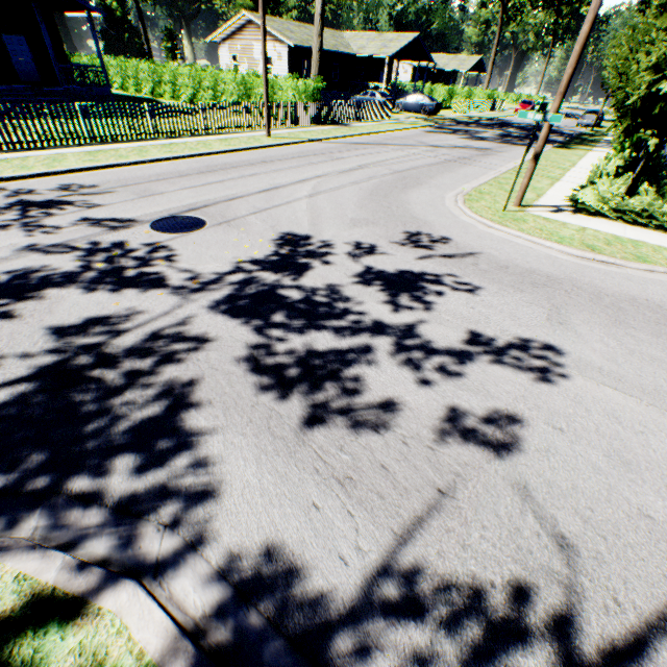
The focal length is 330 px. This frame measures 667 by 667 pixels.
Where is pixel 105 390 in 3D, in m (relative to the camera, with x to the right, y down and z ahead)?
(-2.40, 0.60, 3.51)

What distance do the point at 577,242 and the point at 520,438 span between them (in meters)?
6.55

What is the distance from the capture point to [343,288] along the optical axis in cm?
551

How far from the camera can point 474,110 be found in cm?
4034

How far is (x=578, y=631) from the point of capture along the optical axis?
7.26 feet

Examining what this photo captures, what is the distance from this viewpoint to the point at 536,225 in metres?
8.47

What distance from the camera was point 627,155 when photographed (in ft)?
38.5

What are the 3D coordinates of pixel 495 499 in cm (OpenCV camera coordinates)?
(140, 144, 289)

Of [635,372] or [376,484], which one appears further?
[635,372]

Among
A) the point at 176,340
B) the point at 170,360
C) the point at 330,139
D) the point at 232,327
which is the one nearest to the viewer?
the point at 170,360

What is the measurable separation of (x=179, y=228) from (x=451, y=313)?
5685 mm

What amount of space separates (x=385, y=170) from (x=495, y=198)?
439 cm

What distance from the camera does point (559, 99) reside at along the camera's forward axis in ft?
26.4

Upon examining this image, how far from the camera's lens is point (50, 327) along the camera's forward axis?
13.9 feet

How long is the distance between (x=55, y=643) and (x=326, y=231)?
22.8ft

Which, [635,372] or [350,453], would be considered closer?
[350,453]

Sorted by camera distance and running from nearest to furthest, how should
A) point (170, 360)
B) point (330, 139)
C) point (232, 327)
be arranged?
point (170, 360) → point (232, 327) → point (330, 139)

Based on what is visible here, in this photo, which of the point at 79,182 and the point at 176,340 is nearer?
the point at 176,340

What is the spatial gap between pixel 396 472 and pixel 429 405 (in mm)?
930

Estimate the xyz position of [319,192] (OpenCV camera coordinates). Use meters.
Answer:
(-0.41, -4.13, 9.74)

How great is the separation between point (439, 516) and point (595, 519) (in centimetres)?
133

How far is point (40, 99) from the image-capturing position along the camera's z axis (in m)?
17.8

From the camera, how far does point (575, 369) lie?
14.1ft
